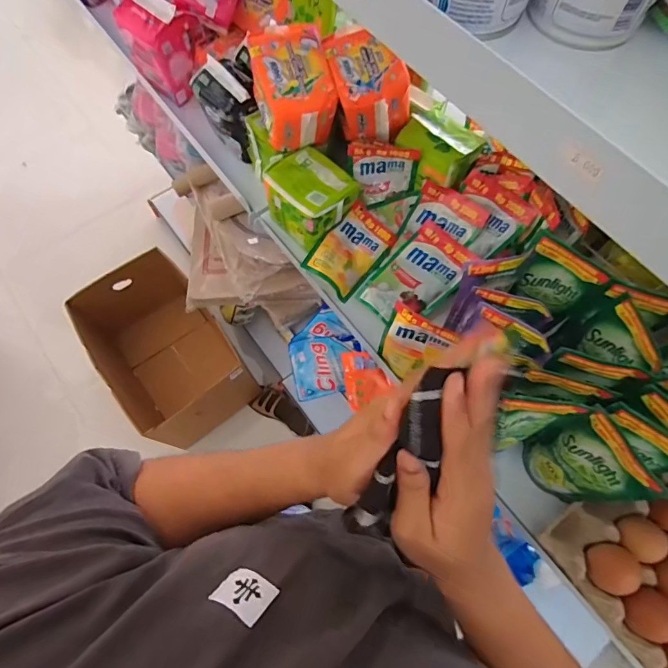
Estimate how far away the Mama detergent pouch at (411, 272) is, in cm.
56.2
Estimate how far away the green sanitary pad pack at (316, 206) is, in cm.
57.6
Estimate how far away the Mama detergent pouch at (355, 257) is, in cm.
58.6
